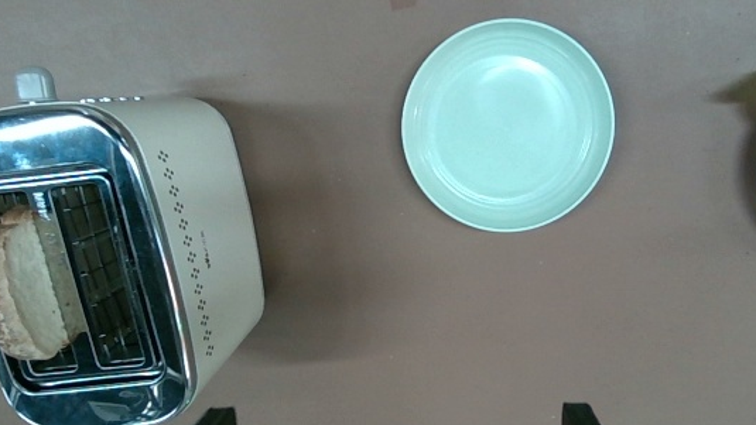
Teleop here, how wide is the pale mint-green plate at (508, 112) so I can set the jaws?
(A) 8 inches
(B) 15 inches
A
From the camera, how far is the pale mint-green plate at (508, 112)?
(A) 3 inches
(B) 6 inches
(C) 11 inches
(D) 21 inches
D
